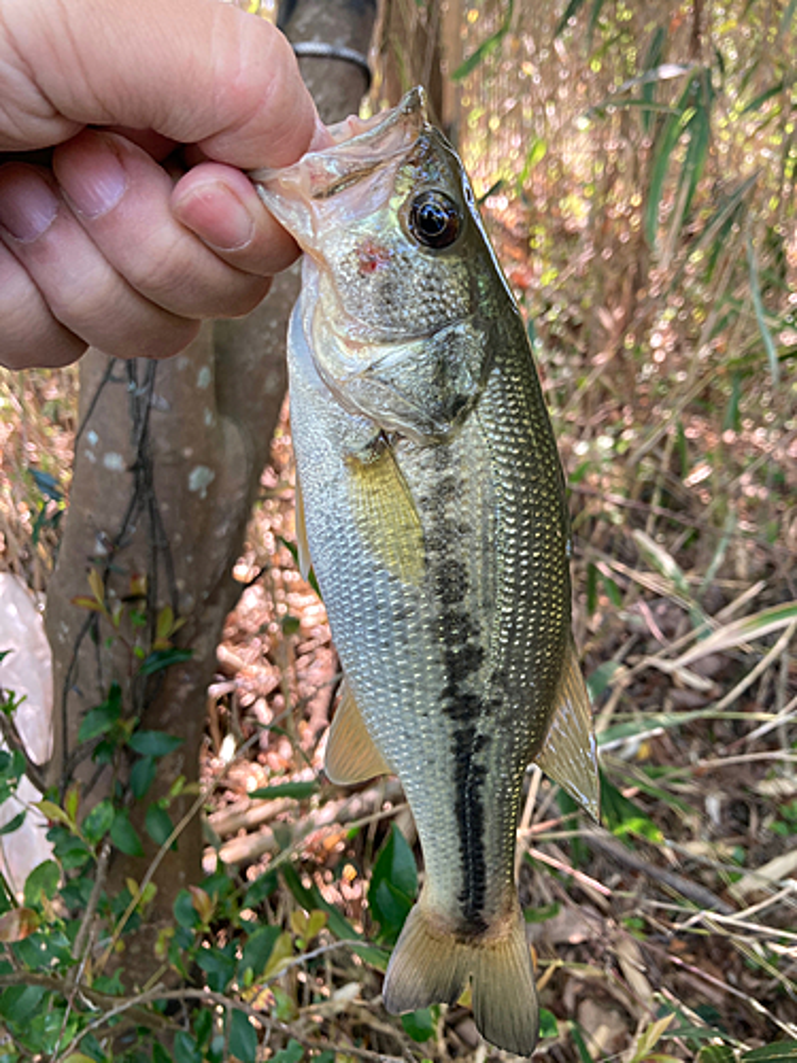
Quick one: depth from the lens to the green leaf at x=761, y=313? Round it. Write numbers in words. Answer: forty-six centimetres
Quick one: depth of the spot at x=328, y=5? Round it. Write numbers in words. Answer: thirty-eight centimetres
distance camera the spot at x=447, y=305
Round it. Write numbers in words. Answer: twenty-five centimetres
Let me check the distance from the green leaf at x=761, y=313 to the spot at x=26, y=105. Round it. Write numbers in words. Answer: thirty-eight centimetres
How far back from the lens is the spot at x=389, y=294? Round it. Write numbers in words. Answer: twenty-five centimetres
